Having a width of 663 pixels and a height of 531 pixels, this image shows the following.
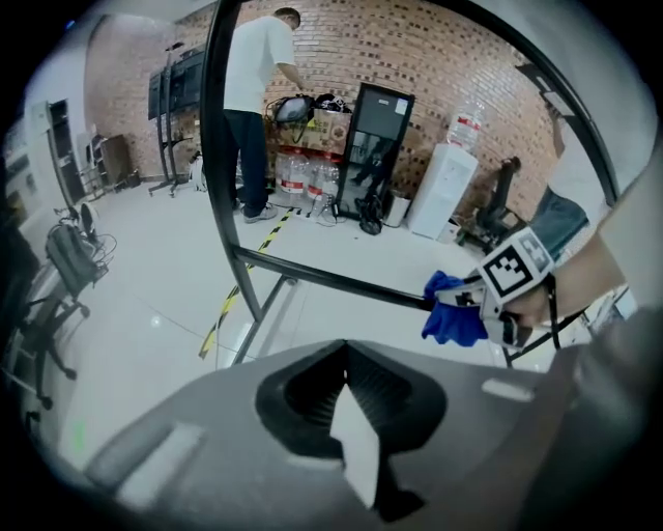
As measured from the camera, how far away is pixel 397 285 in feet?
2.642

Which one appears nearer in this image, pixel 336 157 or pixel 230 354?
pixel 230 354

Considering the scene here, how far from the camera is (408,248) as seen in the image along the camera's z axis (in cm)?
111.2

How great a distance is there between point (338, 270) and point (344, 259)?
0.315ft

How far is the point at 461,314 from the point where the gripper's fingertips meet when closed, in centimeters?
23.4

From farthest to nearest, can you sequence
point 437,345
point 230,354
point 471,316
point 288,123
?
1. point 288,123
2. point 437,345
3. point 230,354
4. point 471,316

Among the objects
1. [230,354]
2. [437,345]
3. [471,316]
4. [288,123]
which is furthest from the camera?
[288,123]

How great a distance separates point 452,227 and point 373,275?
1013 millimetres

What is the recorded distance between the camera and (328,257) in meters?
0.857

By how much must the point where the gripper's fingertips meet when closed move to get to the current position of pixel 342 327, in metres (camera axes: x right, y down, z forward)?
(0.012, 0.178, 0.473)

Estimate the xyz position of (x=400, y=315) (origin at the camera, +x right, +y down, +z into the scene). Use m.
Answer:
(0.287, 0.220, 0.669)

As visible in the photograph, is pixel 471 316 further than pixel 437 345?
No

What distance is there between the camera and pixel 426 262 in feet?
3.365

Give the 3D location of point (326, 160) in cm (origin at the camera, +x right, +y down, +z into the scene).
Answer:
(-7.2, -74.9, 97.1)

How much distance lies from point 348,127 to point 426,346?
130.1cm

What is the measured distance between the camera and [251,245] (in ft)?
2.644

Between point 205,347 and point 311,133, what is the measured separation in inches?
50.54

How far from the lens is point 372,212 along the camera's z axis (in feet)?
3.525

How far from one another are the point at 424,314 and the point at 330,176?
3.444 feet

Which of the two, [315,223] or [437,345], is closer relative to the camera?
[437,345]

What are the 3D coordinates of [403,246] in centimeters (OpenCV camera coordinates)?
(49.5, -15.7, 111.7)

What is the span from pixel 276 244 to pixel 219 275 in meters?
0.346

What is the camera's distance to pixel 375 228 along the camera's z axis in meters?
1.111

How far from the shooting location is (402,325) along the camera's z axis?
63.5 cm

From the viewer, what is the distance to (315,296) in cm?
66.3

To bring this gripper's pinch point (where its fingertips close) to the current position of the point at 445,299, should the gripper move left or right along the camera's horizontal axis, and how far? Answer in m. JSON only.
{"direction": "right", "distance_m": 0.182}

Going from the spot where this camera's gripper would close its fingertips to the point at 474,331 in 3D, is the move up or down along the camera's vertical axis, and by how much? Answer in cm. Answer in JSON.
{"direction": "down", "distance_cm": 5.6}
